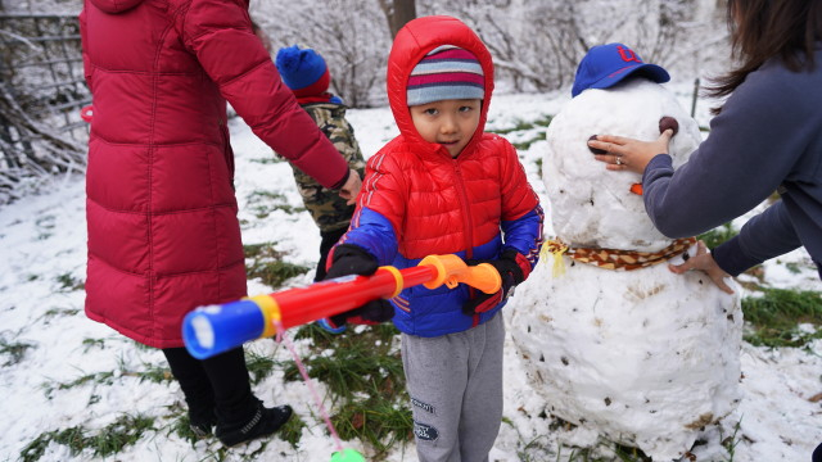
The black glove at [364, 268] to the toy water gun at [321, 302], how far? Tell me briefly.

Approximately 5.5 inches.

